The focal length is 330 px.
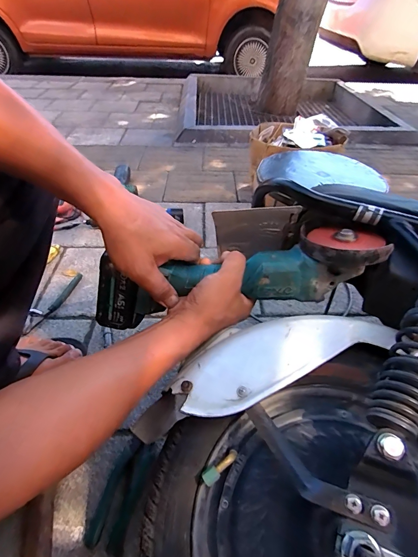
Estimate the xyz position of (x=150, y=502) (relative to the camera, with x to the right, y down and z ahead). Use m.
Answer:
(-0.058, 0.221, 0.324)

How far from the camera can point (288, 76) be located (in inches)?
72.68

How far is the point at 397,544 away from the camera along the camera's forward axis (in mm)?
240

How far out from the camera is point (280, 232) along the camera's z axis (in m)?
0.460

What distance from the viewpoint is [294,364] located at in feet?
1.147

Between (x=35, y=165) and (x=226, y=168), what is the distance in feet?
3.322

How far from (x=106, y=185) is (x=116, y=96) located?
2.011 metres

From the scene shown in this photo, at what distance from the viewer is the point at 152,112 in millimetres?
1776

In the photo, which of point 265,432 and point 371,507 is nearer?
point 371,507

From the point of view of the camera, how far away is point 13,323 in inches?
19.50

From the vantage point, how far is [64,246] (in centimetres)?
88.6

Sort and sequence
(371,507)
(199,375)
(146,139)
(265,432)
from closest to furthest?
(371,507)
(265,432)
(199,375)
(146,139)

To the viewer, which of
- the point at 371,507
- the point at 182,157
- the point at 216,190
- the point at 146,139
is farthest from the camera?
the point at 146,139

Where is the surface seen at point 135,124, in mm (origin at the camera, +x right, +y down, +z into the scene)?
(-373, -784, 1670)

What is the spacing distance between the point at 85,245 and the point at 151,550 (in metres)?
0.734

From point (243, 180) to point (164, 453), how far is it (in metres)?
0.988

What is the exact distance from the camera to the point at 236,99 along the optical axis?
6.915 feet

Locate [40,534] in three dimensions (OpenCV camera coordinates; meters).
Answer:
(-0.209, 0.317, 0.410)

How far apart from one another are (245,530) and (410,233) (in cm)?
35.5

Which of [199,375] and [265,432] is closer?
[265,432]

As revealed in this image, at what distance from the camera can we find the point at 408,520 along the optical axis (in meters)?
0.246

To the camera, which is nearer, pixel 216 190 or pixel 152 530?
pixel 152 530

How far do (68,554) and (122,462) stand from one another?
11.7 cm
